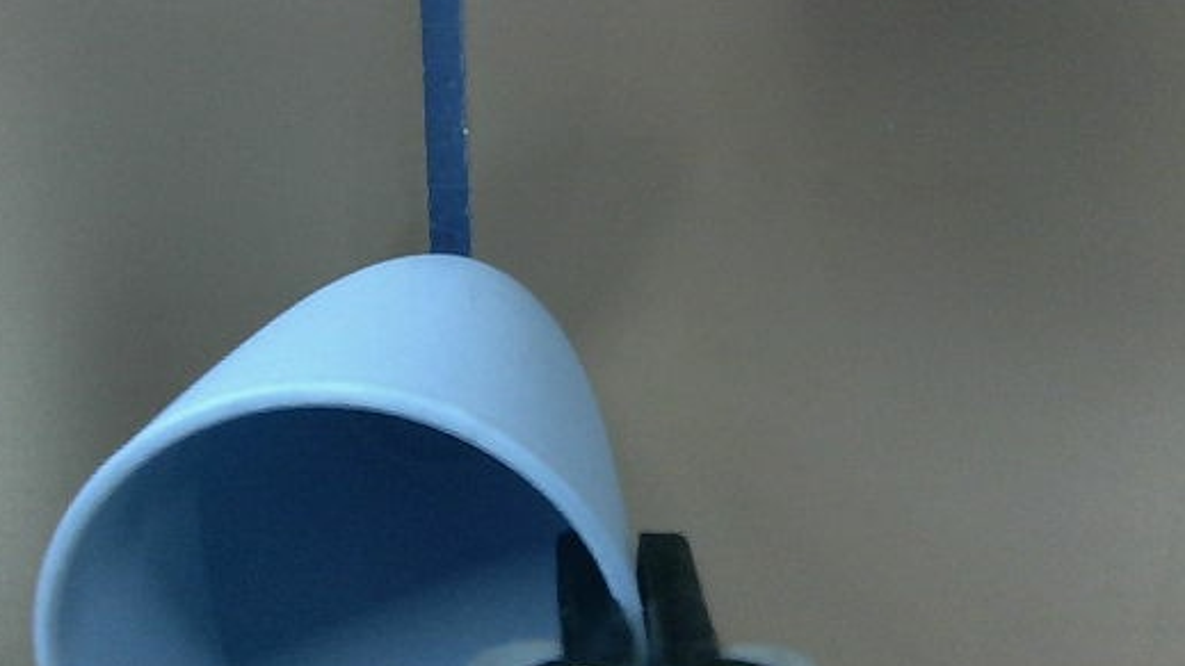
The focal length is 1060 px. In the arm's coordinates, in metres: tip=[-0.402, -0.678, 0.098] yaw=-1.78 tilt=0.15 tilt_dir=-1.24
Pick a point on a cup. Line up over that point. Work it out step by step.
Cup: at (341, 514)
Where the gripper would land: (536, 439)
Gap right in the picture: about -0.046 m
Gap up in the picture: about -0.006 m
Picture right, in the arm's axes = (cos(yaw), sin(yaw)) = (cos(-1.78), sin(-1.78)) = (-0.208, -0.978)
Picture up, in the arm's axes = (-sin(yaw), cos(yaw)) = (0.978, -0.208)
Move = gap right * picture right + gap up * picture up = -0.046 * (-0.208, -0.978) + (-0.006) * (0.978, -0.208) = (0.004, 0.046) m
Target = tip + move = (-0.402, -0.678) + (0.004, 0.046) = (-0.398, -0.632) m
Length of the move = sqrt(0.004^2 + 0.046^2) = 0.046 m
Already lined up (within 0.02 m)? 0.046 >= 0.02, so no
